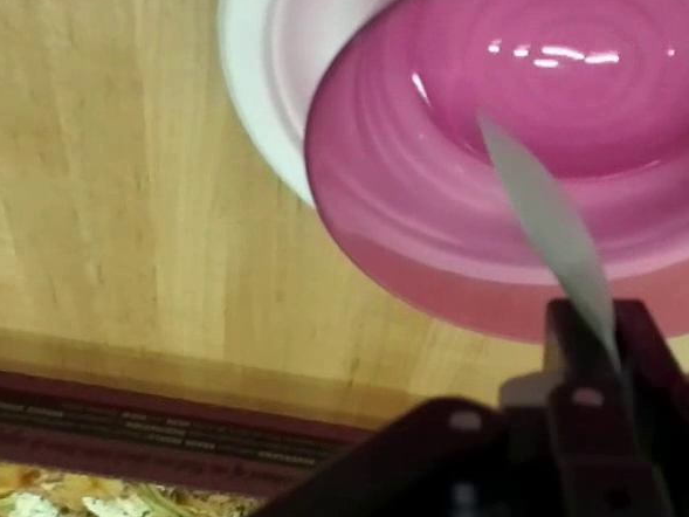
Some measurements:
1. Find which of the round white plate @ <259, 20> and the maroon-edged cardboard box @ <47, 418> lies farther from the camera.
the maroon-edged cardboard box
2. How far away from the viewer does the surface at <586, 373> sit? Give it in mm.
131 millimeters
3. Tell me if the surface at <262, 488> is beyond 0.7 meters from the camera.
no
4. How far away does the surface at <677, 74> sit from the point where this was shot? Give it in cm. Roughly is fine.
21 centimeters
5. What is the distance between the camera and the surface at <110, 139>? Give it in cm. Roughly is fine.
28 centimeters
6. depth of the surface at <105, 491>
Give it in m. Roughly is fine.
0.47 meters
